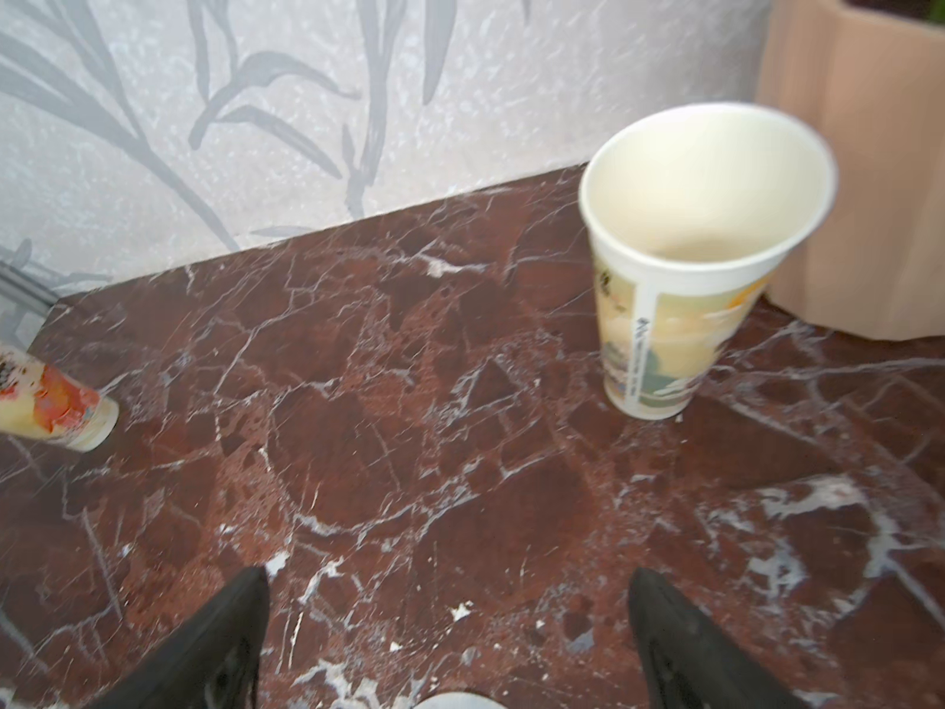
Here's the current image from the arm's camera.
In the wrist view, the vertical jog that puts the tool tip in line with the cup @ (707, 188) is 2.7 inches up.
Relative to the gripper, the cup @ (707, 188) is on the right.
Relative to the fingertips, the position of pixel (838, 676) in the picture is lower.
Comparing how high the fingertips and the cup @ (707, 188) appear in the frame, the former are lower.
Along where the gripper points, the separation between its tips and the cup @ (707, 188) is 6.0 inches.
